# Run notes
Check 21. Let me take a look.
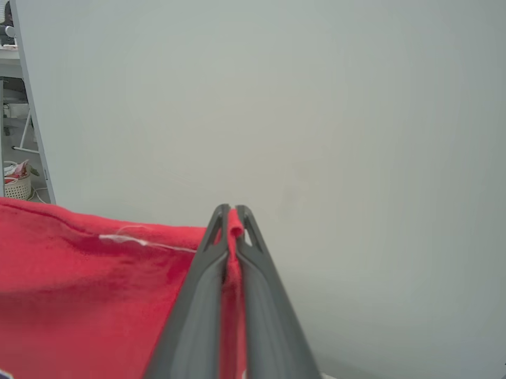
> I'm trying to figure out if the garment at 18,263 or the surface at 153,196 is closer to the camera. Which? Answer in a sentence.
Measured from the camera, the closer of the garment at 18,263 and the surface at 153,196 is the garment at 18,263.
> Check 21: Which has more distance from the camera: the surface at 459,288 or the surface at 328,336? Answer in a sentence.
Between the surface at 328,336 and the surface at 459,288, the greater distance from the camera belongs to the surface at 328,336.
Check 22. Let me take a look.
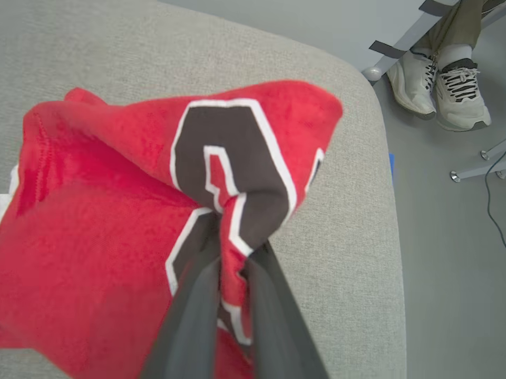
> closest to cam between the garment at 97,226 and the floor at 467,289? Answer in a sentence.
Of the garment at 97,226 and the floor at 467,289, the one in front from the camera's view is the garment.
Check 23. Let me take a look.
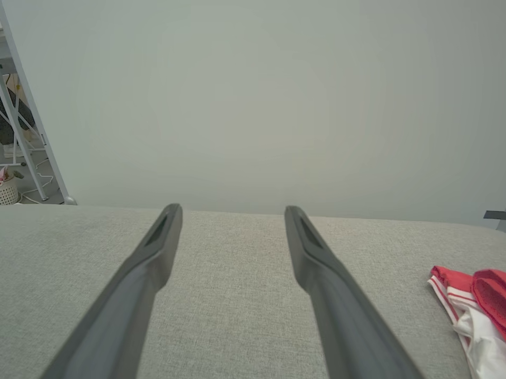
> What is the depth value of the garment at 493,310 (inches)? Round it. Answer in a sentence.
The camera sees the garment at 493,310 at a depth of 10 inches.
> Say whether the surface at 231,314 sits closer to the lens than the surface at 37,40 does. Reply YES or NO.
YES
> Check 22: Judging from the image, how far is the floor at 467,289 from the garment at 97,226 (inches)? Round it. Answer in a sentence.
The 3D distance between the floor at 467,289 and the garment at 97,226 comes to 40 inches.
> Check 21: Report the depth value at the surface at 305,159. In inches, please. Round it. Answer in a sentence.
Along the camera's viewing axis, the surface at 305,159 is 18 inches out.
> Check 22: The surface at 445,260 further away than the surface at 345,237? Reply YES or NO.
YES
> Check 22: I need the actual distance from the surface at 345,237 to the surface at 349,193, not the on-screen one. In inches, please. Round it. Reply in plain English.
Straight-line distance, the surface at 345,237 to the surface at 349,193: 2 inches.
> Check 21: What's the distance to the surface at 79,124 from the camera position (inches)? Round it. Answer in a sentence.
In camera coordinates, the surface at 79,124 has a depth of 24 inches.
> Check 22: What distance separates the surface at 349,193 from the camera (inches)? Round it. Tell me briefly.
The surface at 349,193 is at a depth of 11 inches.
